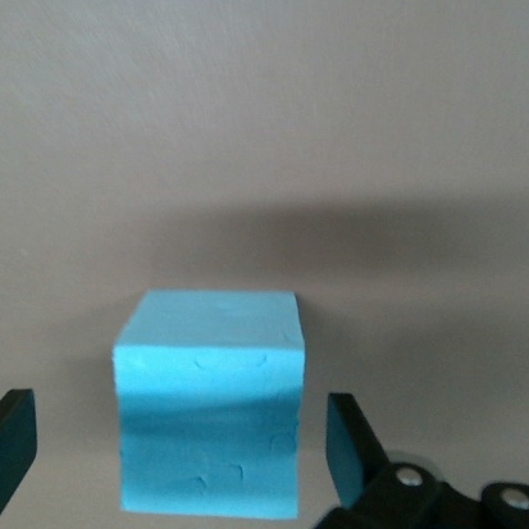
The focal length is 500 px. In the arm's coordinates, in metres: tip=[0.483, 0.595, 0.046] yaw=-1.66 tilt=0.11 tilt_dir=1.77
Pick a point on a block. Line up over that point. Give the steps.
Block: pixel (208, 361)
Where the gripper would land: (185, 404)
Gap right in the picture ≈ 0.009 m
Gap up in the picture ≈ 0.016 m
Picture right, in the arm's axes = (cos(yaw), sin(yaw)) = (cos(-1.66), sin(-1.66)) = (-0.089, -0.996)
Picture up, in the arm's axes = (-sin(yaw), cos(yaw)) = (0.996, -0.089)
Move = gap right * picture right + gap up * picture up = 0.009 * (-0.089, -0.996) + 0.016 * (0.996, -0.089) = (0.015, -0.010) m
Target = tip + move = (0.483, 0.595) + (0.015, -0.010) = (0.498, 0.585) m
Length of the move = sqrt(0.015^2 + (-0.010)^2) = 0.018 m
Already lined up (within 0.02 m)? 0.018 < 0.02, so yes
